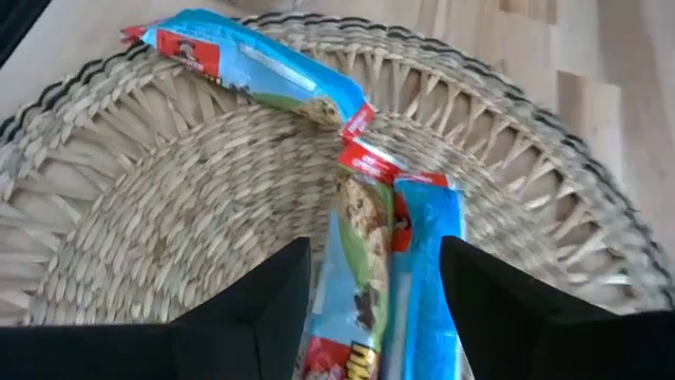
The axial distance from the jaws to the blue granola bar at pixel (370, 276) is 2.8 cm.
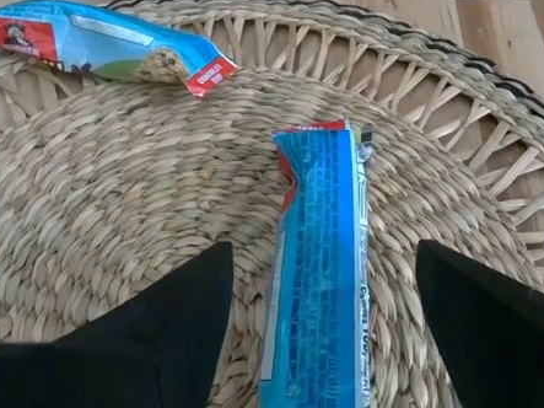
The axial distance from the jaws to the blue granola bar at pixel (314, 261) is 0.9 cm.
